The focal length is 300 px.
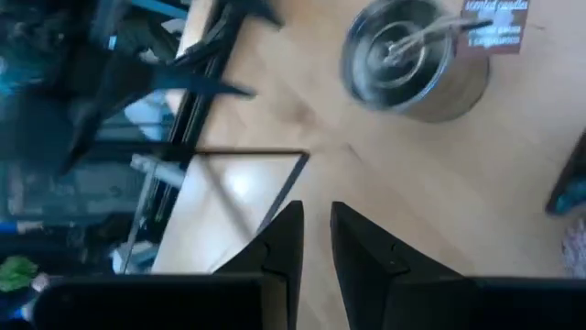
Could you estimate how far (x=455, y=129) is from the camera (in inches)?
9.60

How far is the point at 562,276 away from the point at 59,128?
1.018ft

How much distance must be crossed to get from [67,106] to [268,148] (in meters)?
0.287

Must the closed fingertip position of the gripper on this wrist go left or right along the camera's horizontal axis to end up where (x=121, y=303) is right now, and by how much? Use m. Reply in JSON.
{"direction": "left", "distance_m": 0.030}

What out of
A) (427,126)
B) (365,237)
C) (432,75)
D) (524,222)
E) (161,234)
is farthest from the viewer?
(161,234)

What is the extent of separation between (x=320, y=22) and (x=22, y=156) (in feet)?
1.017

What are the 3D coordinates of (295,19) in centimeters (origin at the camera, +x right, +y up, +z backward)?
(0.4, 18.3, -37.7)

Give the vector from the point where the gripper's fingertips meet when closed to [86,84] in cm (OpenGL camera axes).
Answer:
(-10.8, 5.6, -3.1)

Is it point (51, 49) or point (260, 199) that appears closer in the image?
point (51, 49)

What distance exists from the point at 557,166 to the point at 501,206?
44 mm

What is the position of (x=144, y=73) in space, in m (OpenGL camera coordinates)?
(-0.074, 0.045, -0.147)

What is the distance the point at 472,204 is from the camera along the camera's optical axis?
23.6 cm

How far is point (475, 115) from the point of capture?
0.233 meters

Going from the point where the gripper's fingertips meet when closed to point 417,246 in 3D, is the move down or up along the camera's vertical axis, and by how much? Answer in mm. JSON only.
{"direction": "down", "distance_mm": 56}

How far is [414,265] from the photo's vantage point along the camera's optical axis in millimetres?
62

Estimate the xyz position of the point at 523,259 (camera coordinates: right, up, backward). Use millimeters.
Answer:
(167, -69, -212)

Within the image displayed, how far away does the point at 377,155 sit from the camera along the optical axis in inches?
11.62

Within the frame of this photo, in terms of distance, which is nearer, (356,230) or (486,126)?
(356,230)

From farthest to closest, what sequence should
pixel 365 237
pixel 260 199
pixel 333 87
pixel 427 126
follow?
pixel 260 199 > pixel 333 87 > pixel 427 126 > pixel 365 237

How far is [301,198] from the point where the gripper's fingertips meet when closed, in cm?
26.4

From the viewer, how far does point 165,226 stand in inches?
27.42

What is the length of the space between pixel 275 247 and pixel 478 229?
8.86 inches

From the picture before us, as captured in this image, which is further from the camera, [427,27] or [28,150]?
[427,27]

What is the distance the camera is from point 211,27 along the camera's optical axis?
0.485 meters

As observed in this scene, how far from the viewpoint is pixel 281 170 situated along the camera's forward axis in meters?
0.399

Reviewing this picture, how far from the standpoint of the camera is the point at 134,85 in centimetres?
14.6

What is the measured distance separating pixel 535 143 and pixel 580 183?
6.7cm
